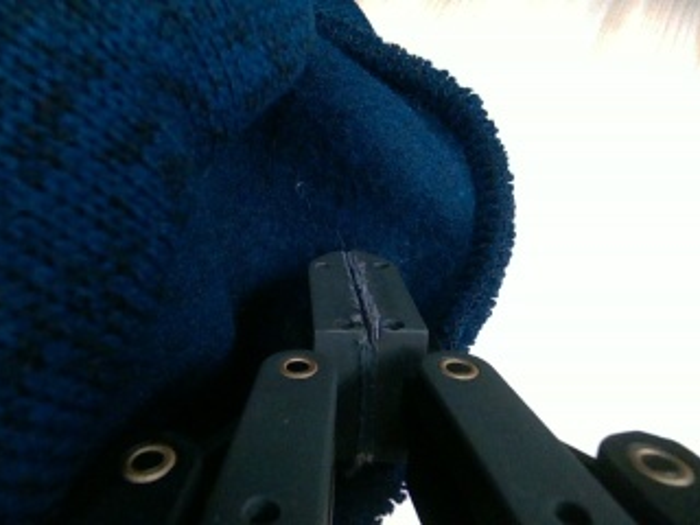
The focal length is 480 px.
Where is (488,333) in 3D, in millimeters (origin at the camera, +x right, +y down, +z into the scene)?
(32, 16, 113)

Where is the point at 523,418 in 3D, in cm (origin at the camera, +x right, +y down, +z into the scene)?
(2.2, 2.0, 6.3)

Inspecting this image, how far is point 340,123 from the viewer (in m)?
0.103

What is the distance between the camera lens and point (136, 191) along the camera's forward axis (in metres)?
0.061

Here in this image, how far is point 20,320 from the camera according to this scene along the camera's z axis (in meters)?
0.053

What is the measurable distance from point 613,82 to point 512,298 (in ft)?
0.308

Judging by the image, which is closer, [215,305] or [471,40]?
[215,305]

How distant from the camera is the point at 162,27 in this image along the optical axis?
6.3 centimetres

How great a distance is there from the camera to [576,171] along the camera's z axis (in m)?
0.155

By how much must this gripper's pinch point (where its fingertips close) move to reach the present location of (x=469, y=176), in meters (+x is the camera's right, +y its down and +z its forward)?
(0.030, -0.028, 0.008)

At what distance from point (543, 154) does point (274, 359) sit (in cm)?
11.8

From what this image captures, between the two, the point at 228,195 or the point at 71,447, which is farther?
the point at 228,195

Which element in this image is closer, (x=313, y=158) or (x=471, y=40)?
(x=313, y=158)

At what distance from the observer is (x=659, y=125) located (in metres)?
0.174

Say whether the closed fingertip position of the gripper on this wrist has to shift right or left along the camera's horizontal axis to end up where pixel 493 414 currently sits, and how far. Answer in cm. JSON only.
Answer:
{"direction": "right", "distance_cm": 1.9}

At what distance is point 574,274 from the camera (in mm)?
144

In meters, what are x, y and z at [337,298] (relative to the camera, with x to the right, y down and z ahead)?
(-0.002, 0.007, 0.086)

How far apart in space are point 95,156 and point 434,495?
0.066m

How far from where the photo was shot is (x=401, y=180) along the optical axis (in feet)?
0.347

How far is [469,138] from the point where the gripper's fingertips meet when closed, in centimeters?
5.0

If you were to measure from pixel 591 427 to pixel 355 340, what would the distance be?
0.089 metres

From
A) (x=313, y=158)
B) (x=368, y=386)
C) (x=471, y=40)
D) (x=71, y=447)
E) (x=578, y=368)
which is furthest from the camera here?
(x=471, y=40)

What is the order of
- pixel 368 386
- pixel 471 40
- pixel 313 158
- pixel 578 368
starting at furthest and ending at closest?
pixel 471 40 > pixel 578 368 > pixel 313 158 > pixel 368 386

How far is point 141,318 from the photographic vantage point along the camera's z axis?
64mm

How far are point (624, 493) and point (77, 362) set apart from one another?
0.068 m

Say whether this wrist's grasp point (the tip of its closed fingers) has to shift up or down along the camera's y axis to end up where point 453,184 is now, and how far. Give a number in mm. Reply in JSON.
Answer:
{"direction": "up", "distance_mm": 25}

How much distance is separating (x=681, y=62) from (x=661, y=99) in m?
0.023
